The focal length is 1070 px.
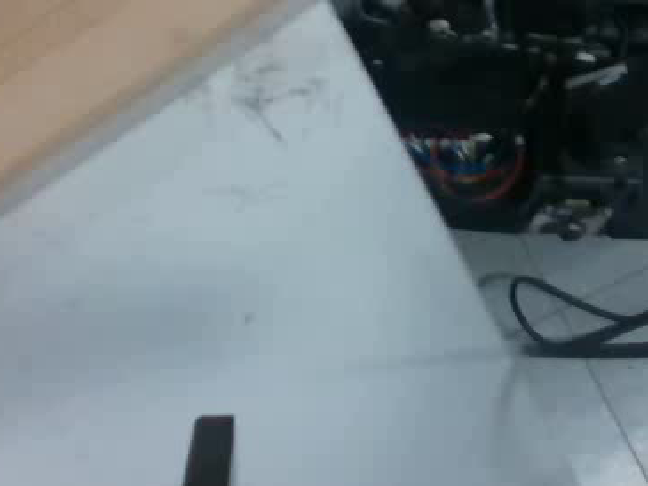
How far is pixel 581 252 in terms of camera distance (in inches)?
44.26

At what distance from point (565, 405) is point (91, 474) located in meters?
0.847

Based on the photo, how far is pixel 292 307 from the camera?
34.0 centimetres

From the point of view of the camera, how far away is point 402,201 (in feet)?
1.142

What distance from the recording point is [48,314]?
1.086 ft

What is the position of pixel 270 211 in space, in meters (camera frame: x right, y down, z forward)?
(-0.017, -0.010, 0.342)

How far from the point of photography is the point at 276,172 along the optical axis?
34.4 centimetres

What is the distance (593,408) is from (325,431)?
827mm

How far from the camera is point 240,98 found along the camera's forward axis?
345 millimetres

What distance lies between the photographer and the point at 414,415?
0.341 m

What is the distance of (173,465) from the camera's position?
13.03 inches

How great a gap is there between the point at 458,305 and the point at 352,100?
75 mm

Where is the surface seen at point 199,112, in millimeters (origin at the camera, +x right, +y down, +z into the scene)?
(-40, -42, 343)

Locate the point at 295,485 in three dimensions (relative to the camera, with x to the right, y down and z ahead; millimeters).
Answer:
(-9, 76, 335)

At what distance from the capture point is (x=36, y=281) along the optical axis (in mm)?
332

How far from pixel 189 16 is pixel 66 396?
0.407 ft

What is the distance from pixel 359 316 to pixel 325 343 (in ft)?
0.045

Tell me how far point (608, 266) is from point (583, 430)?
170 mm
